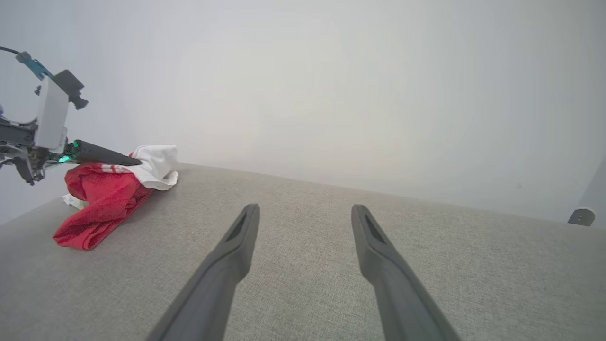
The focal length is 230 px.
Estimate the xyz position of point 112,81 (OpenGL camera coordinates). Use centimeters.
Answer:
(-57.6, 26.6, -69.7)

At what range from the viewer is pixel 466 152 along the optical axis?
1.404 feet

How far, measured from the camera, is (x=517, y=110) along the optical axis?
1.211ft

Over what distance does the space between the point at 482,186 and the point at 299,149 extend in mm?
381

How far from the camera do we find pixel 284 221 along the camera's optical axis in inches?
11.49

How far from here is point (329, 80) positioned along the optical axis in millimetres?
470

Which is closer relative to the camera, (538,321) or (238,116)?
(538,321)

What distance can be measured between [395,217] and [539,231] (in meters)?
0.160

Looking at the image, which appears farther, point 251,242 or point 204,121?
point 204,121

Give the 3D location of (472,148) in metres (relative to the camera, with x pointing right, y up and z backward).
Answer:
(0.310, 0.038, -0.421)

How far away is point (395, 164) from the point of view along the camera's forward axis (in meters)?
0.493

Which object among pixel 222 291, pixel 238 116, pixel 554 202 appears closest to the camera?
pixel 222 291

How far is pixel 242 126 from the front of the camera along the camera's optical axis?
60.5 centimetres

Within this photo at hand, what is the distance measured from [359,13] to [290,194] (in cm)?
33.0

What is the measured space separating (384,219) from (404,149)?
23.7 cm

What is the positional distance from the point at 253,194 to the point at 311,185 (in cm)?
9.2

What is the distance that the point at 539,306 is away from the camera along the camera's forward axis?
17.5 centimetres

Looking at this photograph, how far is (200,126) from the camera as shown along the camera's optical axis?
0.656 meters

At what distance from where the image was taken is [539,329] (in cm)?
16.0

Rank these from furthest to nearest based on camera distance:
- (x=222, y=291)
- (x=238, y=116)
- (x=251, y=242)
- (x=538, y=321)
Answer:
(x=238, y=116)
(x=538, y=321)
(x=251, y=242)
(x=222, y=291)

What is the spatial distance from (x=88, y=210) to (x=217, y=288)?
1.052ft

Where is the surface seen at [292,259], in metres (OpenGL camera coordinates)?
(-0.009, -0.091, -0.234)
